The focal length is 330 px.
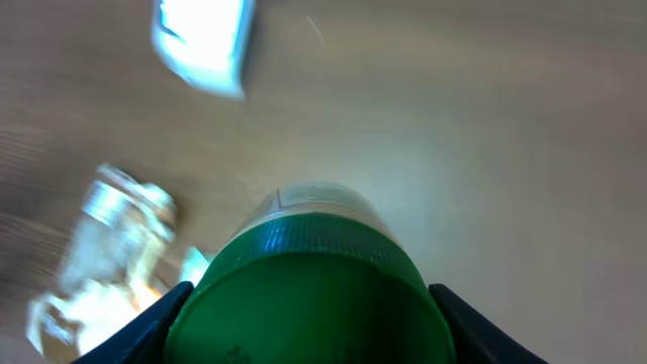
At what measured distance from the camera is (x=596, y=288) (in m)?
0.341

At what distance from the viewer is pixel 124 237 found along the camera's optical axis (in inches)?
14.34

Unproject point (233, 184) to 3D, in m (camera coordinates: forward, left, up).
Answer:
(0.404, 0.108, -0.005)

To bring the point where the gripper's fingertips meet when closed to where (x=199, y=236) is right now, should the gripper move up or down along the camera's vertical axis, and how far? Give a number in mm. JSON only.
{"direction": "down", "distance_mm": 32}

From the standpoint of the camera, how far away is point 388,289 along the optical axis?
67 mm

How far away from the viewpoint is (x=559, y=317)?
1.114ft

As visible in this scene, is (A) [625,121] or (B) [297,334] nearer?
(B) [297,334]

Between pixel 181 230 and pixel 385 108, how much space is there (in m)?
0.291

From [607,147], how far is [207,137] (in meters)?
0.473

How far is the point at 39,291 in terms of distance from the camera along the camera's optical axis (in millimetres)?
403

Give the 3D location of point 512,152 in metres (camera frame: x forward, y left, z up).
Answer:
(0.378, -0.222, 0.033)

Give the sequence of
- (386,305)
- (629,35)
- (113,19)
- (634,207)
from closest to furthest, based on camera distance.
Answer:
(386,305) → (634,207) → (629,35) → (113,19)

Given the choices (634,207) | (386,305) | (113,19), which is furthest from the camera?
(113,19)

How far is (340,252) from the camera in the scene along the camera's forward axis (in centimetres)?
6.7

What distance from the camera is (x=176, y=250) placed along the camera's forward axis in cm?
39.6

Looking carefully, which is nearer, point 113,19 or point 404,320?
point 404,320

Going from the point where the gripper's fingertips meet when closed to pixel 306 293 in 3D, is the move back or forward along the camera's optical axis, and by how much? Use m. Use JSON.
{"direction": "back", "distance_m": 0.028}

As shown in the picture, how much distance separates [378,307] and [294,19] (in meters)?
0.449

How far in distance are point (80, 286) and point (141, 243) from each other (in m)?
0.078

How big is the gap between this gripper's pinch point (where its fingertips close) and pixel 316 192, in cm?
29.7

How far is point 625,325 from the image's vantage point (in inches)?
13.09

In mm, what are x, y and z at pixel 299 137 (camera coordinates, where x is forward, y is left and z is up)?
(408, 26, 54)

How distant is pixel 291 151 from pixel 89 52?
1.102 ft

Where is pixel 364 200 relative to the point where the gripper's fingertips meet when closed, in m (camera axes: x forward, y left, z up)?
(0.287, -0.051, 0.011)

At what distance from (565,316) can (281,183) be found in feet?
1.112

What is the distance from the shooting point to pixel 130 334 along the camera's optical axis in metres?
0.063

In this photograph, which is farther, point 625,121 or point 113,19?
point 113,19
